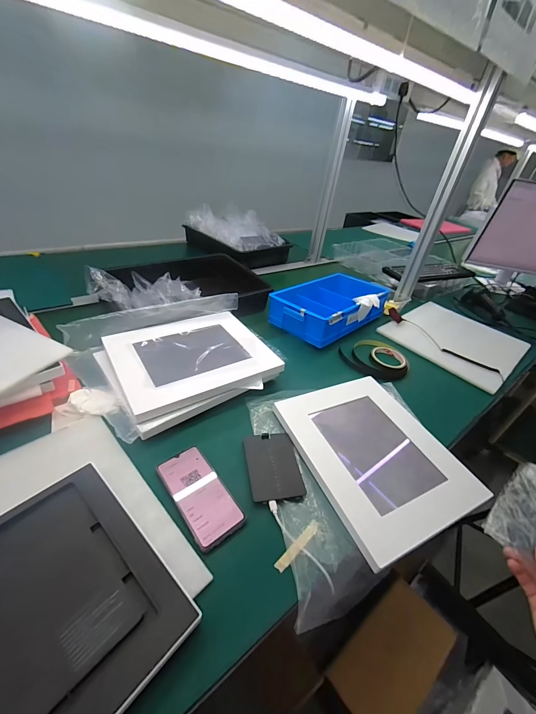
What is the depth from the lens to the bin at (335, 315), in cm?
90.0
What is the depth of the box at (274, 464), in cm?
50.3
